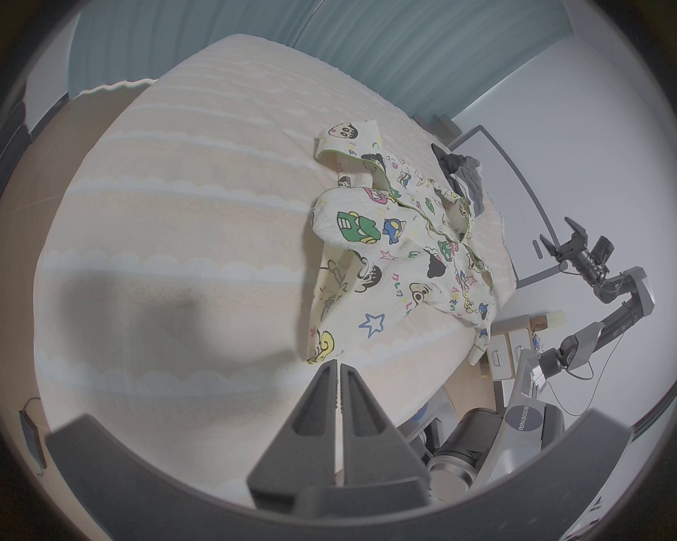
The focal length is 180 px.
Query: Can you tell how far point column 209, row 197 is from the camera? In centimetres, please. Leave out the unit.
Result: 13.4
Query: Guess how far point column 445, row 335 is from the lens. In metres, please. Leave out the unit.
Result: 0.244
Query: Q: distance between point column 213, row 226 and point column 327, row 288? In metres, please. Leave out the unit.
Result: 0.108
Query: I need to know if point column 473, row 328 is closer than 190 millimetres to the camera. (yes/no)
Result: no
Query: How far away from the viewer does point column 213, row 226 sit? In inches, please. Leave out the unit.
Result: 5.0
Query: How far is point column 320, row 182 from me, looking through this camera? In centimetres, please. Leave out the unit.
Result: 21.6
